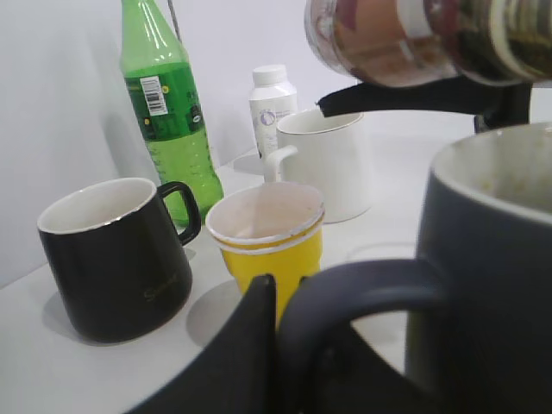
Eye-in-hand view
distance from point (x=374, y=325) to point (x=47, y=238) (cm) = 21.8
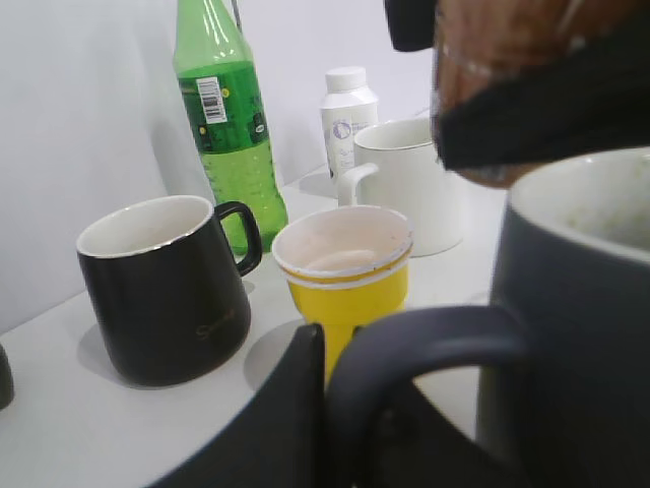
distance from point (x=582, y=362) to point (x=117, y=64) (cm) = 44.0
